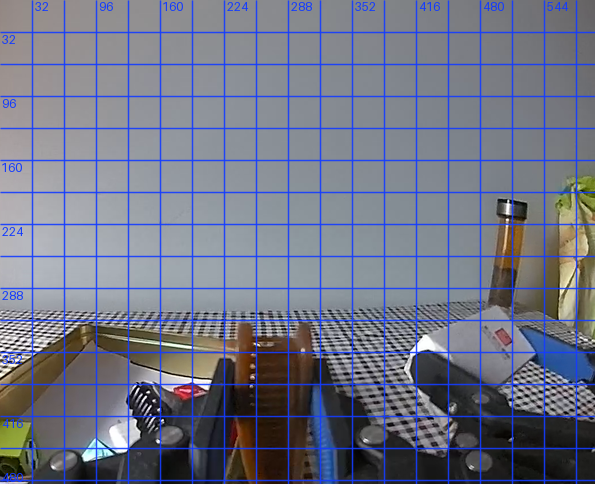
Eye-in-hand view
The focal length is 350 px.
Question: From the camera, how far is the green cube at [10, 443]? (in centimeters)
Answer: about 13.2 centimetres

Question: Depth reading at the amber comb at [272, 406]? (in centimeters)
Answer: about 10.5 centimetres

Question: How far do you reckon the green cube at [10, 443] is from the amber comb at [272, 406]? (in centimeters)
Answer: about 18.3 centimetres

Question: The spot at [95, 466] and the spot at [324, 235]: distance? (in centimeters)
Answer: about 50.5 centimetres

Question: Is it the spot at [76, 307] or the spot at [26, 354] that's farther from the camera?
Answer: the spot at [76, 307]

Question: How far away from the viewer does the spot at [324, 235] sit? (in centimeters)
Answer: about 55.2 centimetres

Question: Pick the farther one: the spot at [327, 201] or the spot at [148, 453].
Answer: the spot at [327, 201]

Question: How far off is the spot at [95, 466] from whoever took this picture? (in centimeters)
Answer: about 5.9 centimetres

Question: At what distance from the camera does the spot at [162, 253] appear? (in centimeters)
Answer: about 50.1 centimetres

